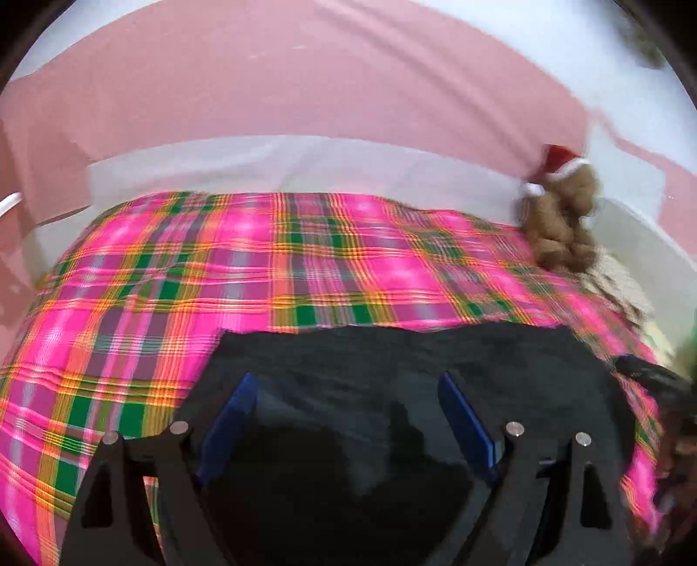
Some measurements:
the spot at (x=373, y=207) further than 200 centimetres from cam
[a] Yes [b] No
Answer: b
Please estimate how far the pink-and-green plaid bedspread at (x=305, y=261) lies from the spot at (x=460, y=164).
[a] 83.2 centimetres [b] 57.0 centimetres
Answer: b
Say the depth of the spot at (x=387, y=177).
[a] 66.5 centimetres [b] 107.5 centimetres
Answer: a
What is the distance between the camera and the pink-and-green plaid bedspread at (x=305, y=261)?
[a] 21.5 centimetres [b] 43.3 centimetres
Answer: b
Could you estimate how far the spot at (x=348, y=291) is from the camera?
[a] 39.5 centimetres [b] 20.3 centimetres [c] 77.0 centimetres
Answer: a
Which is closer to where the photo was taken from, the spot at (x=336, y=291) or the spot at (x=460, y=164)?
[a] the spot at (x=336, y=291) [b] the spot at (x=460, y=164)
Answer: a
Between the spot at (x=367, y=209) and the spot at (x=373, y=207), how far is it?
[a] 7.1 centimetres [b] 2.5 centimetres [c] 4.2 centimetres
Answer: b
